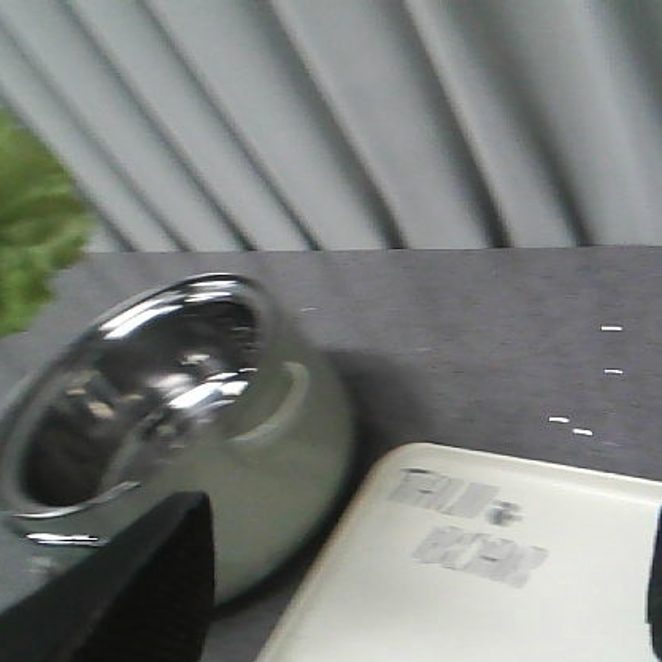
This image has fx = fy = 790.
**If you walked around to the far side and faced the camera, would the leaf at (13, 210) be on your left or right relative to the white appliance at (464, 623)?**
Right.

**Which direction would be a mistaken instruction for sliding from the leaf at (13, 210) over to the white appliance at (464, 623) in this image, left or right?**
Left.

